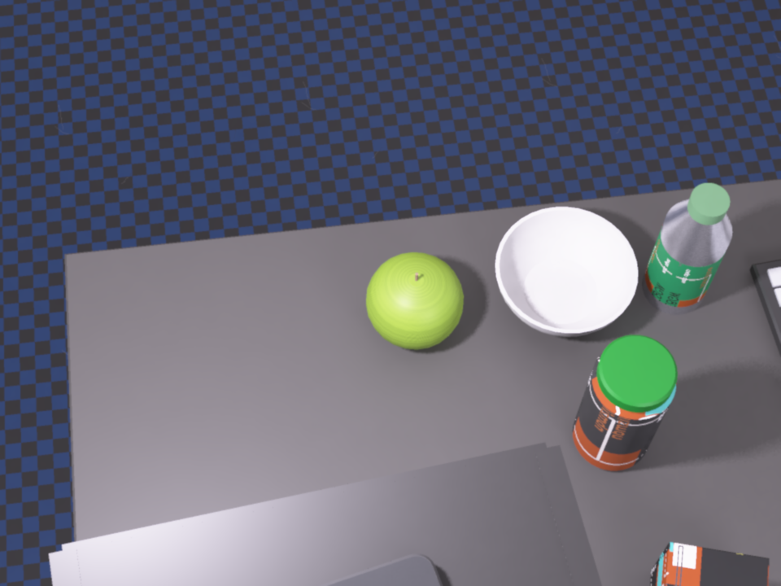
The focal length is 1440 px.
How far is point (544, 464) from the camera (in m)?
0.791
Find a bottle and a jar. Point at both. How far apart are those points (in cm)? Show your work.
Bottle: at (688, 251), depth ≈ 112.9 cm
Jar: at (625, 402), depth ≈ 103.9 cm
Gap across the image ≈ 12.9 cm
Depth gap = 112.9 − 103.9 = 9.0 cm
Distance = √(gap across the image² + depth gap²) = √(12.9² + 9.0²) = 15.7 cm
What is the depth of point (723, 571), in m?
1.044
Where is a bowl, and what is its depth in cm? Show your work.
Location: (566, 271)
Opposite edges: (517, 222), (614, 319)
Size in the image = √((614 − 517)² + (319 − 222)²) = 137 px
Physical size ≈ 11.5 cm
Distance = focal length × physical size ÷ size in the image = 1440 × 11.5 ÷ 137 = 120.9 cm
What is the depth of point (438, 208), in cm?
222.9
